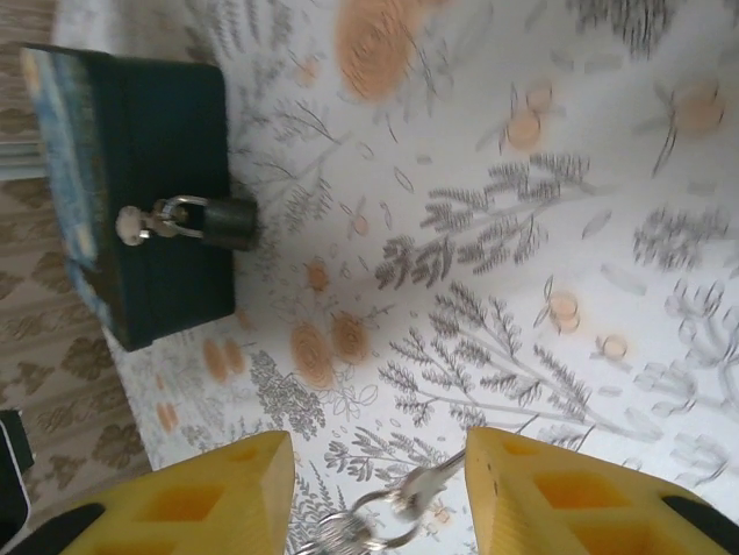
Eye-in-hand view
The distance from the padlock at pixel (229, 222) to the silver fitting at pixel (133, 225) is 2.0 inches.
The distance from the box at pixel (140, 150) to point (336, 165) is 4.4 inches.
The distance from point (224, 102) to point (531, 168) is 7.8 inches.
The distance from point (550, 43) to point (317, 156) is 4.7 inches.
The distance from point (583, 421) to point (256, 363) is 9.2 inches.
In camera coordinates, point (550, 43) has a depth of 5.3 inches.
